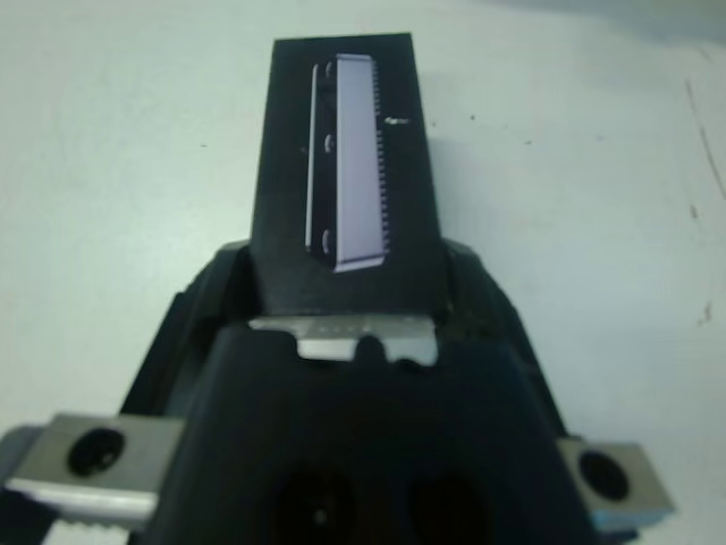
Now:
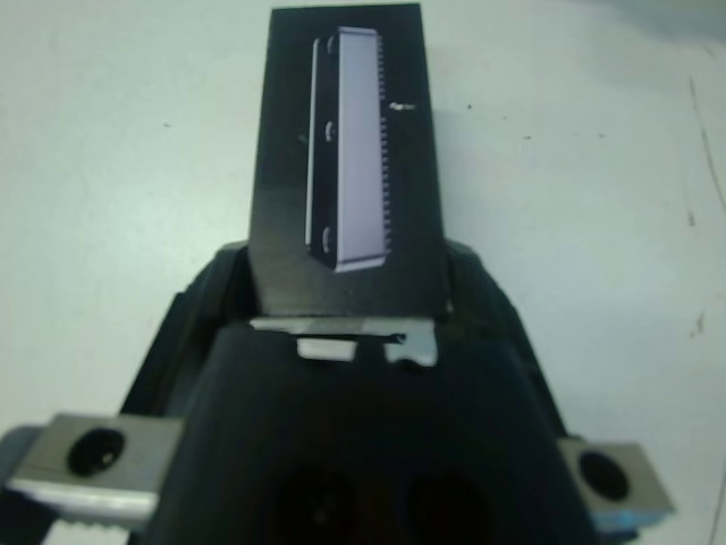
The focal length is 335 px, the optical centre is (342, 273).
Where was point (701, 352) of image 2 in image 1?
[709, 342]
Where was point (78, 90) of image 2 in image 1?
[124, 118]
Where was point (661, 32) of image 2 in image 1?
[656, 38]
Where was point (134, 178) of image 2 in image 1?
[172, 193]
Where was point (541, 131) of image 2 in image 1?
[540, 136]
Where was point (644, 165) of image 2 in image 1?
[643, 163]
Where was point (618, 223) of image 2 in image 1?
[619, 219]
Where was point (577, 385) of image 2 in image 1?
[583, 374]
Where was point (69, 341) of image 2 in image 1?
[115, 335]
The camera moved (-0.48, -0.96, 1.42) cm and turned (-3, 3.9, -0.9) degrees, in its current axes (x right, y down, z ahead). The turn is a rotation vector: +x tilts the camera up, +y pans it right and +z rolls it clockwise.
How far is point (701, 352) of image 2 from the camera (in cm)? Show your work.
Same point in image 1: (709, 342)
Lens distortion: too large to triangulate
Estimated depth: about 14.6 cm
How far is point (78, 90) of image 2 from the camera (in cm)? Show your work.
Same point in image 1: (124, 118)
Lens distortion: small
Without the rotation = (124, 118) rotated by (3, -3.9, 0.9) degrees = (86, 84)
Parallax in x = 86 - 78 = 8 px, too small to triangulate
Estimated depth: about 17.0 cm
